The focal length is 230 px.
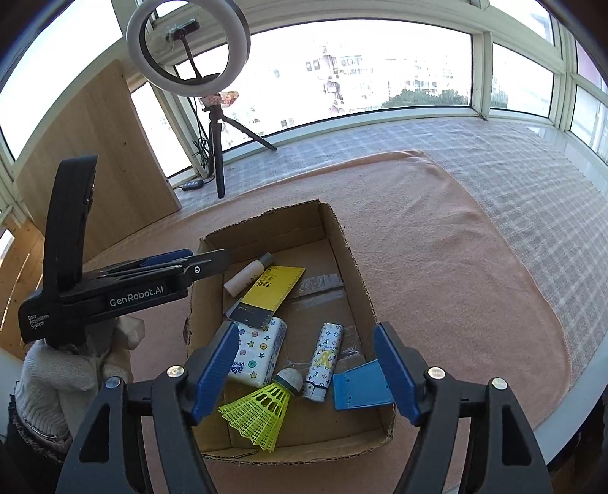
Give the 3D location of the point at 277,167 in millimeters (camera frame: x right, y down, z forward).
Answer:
(-59, -208, 476)

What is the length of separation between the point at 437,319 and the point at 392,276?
0.075 metres

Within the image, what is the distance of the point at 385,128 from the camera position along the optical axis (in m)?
0.504

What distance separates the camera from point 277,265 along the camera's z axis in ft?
1.007

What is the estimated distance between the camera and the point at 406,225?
30.5 centimetres

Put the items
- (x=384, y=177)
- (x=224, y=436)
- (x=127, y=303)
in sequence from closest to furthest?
(x=127, y=303) → (x=224, y=436) → (x=384, y=177)

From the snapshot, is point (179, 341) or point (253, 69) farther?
point (253, 69)

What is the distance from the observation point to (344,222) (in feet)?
1.094

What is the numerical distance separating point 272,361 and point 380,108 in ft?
2.193

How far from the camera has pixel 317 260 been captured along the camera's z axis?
0.297 metres

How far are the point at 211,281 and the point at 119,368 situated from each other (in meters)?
0.174

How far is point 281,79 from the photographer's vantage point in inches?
17.55

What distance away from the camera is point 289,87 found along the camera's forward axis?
1.530ft

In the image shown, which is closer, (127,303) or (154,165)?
(127,303)

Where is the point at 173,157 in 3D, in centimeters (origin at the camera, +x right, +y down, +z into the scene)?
(-36.8, -29.7, 53.3)

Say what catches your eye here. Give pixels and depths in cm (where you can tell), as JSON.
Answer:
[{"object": "patterned lighter", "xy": [325, 361], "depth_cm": 20.8}, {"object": "open cardboard box", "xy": [353, 258]}, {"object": "tissue pack", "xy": [258, 350], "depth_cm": 21.3}, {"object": "tripod", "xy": [217, 152], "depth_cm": 41.3}, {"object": "white bottle", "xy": [247, 276], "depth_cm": 28.0}, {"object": "yellow shuttlecock", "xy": [262, 410], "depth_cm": 17.2}]

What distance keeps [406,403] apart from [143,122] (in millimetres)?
686

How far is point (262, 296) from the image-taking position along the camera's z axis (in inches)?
10.23
